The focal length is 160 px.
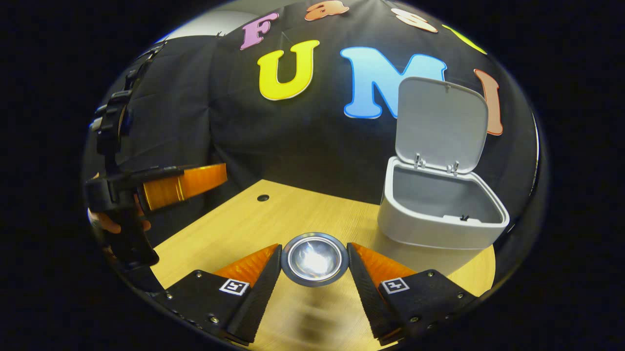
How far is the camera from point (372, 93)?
35.7 centimetres

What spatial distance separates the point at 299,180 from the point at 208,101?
0.722 metres

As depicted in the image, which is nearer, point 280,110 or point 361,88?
point 361,88

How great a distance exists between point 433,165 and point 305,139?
416 millimetres

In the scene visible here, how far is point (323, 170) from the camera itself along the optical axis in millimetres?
576

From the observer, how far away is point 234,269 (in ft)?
0.264

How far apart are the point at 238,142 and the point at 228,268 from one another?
74.2 cm

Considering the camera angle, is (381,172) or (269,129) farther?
(269,129)

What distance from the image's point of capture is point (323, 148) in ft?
1.727

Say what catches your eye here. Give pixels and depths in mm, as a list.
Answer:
- garbage bin [442,229]: 118 mm
- pop can [315,258]: 113 mm
- bench [254,222]: 477 mm
- desk [234,229]: 437 mm

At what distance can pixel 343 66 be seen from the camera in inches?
13.69

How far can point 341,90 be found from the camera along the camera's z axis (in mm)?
393

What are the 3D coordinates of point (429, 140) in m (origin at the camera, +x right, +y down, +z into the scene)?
(0.215, -0.083, 0.223)

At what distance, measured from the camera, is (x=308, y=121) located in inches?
19.48

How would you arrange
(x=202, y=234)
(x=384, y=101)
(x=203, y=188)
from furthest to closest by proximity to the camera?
(x=202, y=234) → (x=384, y=101) → (x=203, y=188)

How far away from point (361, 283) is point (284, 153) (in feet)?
1.921

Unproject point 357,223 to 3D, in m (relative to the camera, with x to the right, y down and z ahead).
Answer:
(0.138, 0.156, 0.468)

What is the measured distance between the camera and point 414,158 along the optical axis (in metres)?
0.260
